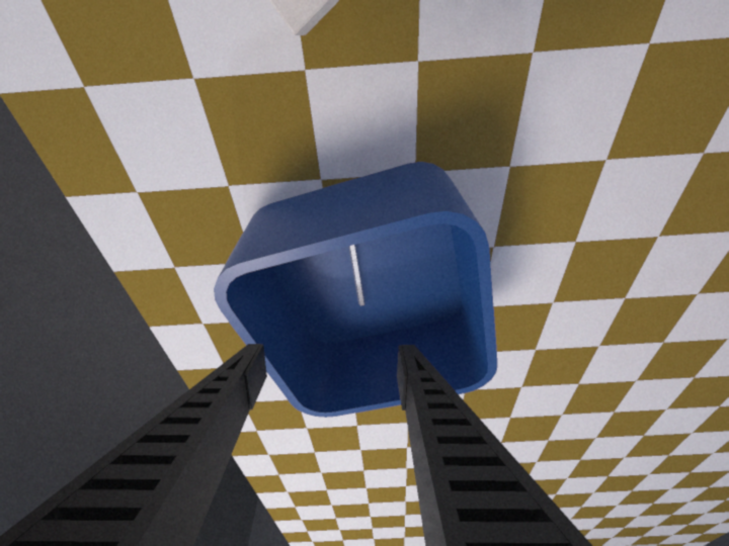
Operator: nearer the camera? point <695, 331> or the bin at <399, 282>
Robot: bin at <399, 282>
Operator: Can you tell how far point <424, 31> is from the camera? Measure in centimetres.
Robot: 15.9
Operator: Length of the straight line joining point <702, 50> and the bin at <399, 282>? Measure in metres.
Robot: 0.205
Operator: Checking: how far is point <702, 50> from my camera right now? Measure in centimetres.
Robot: 16.6
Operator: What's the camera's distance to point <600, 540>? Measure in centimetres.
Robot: 64.6
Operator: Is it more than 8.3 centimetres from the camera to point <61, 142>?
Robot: yep
